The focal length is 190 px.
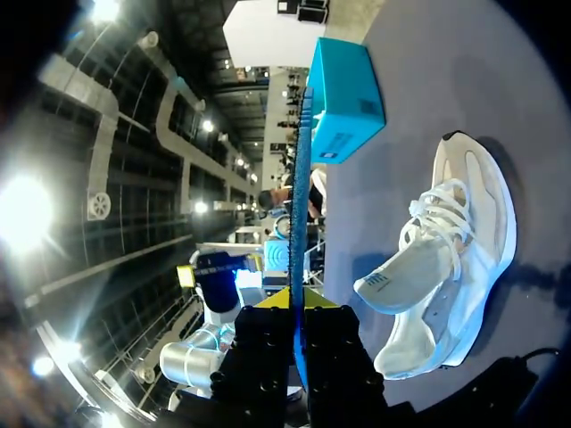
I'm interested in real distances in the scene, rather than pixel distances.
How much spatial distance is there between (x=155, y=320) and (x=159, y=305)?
58.3 cm

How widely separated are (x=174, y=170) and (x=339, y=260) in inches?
256.22

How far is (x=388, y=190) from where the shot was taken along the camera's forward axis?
36.8 cm

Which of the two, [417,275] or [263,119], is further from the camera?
[263,119]

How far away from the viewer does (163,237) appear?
500.0cm

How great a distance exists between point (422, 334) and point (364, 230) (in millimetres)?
351

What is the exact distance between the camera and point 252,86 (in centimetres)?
609.0

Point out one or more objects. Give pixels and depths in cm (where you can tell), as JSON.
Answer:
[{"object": "shoe", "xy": [446, 268], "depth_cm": 10.5}, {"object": "insole", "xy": [301, 197]}]

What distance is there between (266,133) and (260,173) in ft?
5.553

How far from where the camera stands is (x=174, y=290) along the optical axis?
5376mm

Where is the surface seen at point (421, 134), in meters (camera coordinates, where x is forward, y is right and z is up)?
(0.241, 0.208, 0.143)

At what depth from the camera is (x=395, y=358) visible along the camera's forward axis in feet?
0.501

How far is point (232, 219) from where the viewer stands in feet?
23.491

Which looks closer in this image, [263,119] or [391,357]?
[391,357]

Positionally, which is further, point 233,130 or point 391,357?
point 233,130

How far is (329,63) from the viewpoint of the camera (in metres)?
0.332

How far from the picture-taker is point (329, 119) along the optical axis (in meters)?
0.351

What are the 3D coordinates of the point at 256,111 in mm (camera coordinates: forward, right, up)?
(6841, -1740, 4516)
